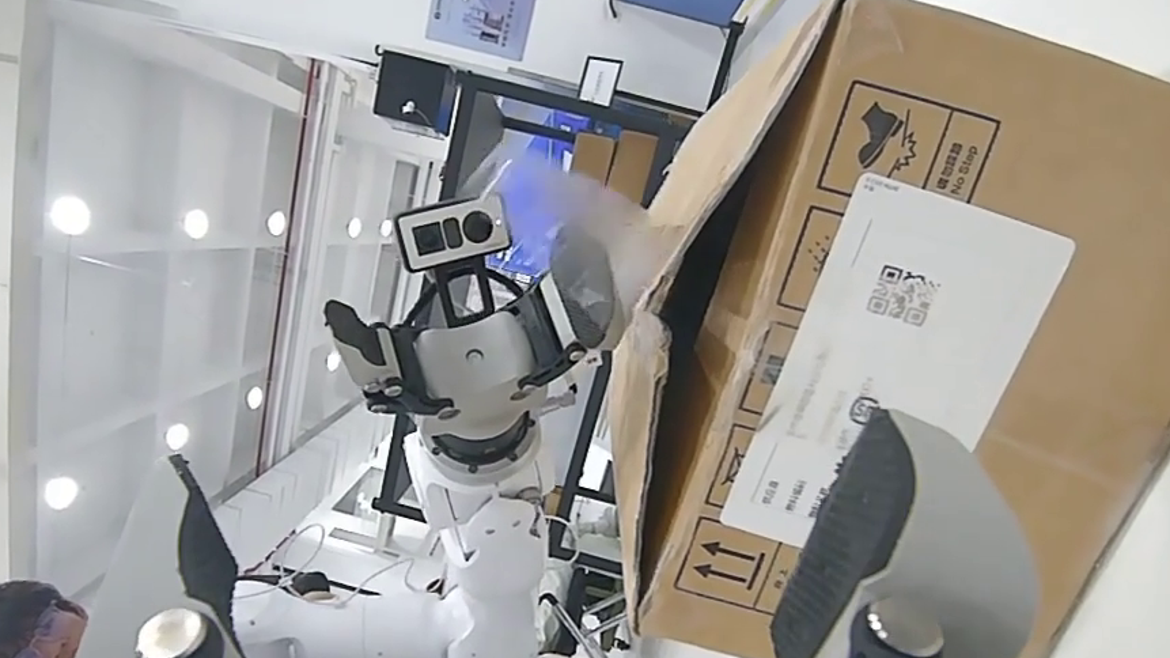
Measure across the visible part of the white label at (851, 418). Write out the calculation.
True size ≈ 13.4 cm
Opposite edges: (787, 546), (961, 202)
Size in the image = √((961 − 787)² + (546 − 202)²) = 386 px
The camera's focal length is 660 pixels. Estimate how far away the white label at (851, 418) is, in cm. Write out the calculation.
Depth = focal length × true size / size in the image = 660 × 13.4 / 386 = 22.9 cm
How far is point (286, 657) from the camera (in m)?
0.649
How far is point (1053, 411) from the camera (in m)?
0.226
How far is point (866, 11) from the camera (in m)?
0.194
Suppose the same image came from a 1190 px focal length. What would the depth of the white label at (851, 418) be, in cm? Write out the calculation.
Depth = focal length × true size / size in the image = 1190 × 13.4 / 386 = 41.3 cm
